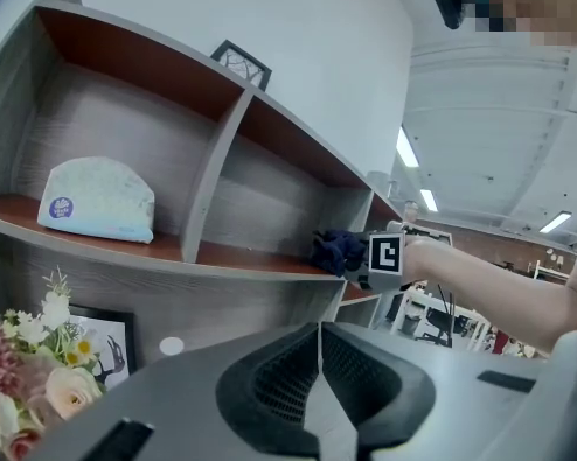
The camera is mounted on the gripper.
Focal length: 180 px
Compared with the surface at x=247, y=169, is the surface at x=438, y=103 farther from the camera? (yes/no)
yes
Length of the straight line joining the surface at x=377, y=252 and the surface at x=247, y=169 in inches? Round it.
11
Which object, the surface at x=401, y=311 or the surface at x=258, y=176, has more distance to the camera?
surface at x=401, y=311
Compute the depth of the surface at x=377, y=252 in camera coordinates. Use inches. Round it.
8
